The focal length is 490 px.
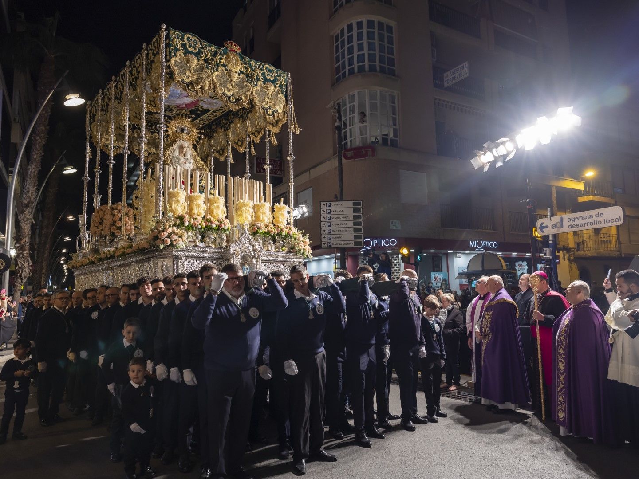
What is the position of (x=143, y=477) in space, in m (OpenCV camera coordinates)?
(-1.84, 2.48, 5.15)

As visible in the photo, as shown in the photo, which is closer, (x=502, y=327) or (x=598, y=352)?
(x=598, y=352)

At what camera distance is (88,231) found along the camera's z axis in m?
13.8

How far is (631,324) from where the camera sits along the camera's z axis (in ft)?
17.6

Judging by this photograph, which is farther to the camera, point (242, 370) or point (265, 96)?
point (265, 96)

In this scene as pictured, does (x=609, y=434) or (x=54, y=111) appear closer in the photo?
(x=609, y=434)

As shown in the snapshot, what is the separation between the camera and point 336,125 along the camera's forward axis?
14.7 meters

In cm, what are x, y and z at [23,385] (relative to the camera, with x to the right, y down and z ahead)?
(-398, 197, 667)

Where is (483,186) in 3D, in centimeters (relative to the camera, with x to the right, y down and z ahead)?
(803, -258, 2384)

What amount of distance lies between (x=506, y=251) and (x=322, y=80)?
11.9 meters

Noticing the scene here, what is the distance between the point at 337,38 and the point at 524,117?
11.0 meters

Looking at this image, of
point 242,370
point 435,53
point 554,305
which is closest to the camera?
point 242,370

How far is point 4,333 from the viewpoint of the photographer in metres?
18.3

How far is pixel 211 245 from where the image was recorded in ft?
32.6

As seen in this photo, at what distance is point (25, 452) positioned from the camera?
20.2ft

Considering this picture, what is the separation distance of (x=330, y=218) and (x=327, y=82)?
34.3 feet

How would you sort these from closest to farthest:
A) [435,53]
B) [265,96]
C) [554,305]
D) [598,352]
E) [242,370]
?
1. [242,370]
2. [598,352]
3. [554,305]
4. [265,96]
5. [435,53]

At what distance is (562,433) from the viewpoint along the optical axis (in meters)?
6.15

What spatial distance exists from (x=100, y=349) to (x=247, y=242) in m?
3.88

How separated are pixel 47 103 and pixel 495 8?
2179 centimetres

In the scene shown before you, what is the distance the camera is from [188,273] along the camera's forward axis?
5.86 metres

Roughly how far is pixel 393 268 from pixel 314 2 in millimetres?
13137

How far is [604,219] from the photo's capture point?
27.3 feet
